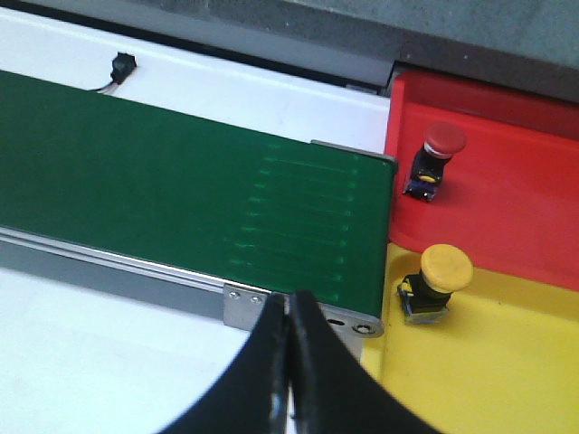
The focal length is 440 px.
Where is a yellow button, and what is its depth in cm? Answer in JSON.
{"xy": [445, 266], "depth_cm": 32.1}
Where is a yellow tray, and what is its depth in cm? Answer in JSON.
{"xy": [493, 370], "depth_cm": 35.6}
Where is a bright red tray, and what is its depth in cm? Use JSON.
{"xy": [505, 203], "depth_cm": 46.0}
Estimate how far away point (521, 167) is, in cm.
49.5
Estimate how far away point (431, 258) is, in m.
0.325
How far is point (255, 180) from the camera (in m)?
0.362
